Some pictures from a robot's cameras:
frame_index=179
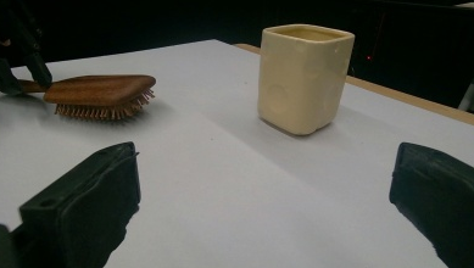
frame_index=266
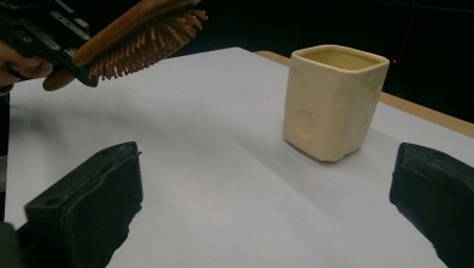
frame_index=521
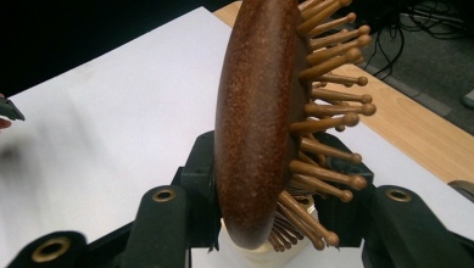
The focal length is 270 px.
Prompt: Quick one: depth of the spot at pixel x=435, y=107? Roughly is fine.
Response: 115 centimeters.

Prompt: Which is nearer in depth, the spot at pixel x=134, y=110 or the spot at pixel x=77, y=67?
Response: The spot at pixel x=134, y=110.

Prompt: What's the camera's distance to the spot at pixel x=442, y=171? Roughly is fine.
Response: 30 centimeters.

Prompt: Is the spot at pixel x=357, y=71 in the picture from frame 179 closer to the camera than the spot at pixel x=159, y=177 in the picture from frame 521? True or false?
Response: False.

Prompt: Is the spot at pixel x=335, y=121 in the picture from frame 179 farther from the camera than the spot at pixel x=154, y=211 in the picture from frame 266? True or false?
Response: True.

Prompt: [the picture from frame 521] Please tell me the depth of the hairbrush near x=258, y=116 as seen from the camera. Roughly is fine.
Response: 6 centimeters.

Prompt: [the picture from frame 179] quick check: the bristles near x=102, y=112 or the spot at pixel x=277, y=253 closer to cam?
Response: The spot at pixel x=277, y=253.

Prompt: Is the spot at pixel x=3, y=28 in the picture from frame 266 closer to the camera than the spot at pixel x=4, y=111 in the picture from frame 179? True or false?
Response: True.

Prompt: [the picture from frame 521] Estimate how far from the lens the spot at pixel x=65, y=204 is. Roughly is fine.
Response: 33 centimeters.

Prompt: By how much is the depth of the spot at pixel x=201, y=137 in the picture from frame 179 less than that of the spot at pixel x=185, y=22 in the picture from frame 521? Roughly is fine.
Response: 22 centimeters.

